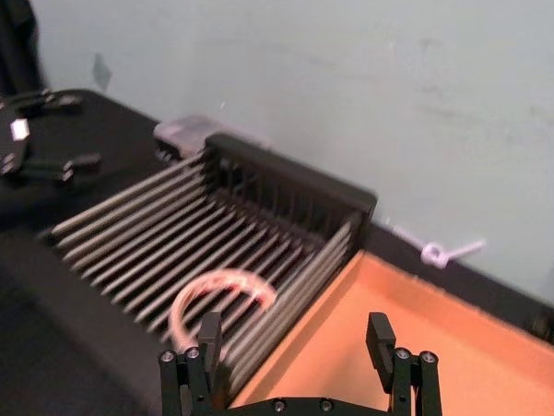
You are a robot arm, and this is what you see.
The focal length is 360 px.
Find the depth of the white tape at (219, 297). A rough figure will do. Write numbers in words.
thirty-five centimetres

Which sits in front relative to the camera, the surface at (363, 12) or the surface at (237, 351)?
the surface at (237, 351)

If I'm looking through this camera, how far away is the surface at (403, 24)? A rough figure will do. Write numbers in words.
thirty-four centimetres

